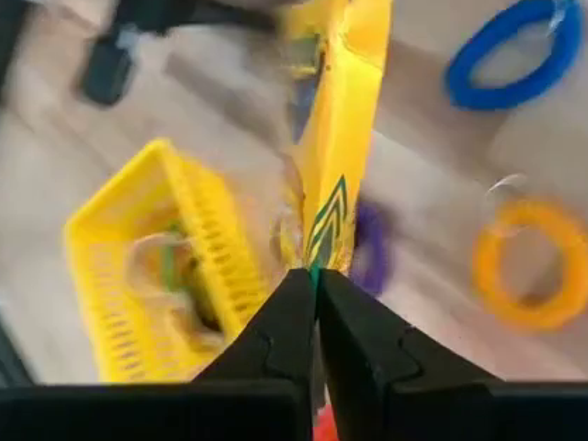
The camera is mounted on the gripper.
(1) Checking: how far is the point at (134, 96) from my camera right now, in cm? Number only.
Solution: 36
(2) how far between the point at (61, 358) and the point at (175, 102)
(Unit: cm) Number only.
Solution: 26
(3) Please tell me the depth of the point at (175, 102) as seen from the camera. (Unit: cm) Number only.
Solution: 33
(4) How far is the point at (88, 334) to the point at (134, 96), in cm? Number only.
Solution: 21
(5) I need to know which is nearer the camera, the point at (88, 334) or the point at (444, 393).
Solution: point at (444, 393)
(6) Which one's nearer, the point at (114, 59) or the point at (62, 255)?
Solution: point at (114, 59)
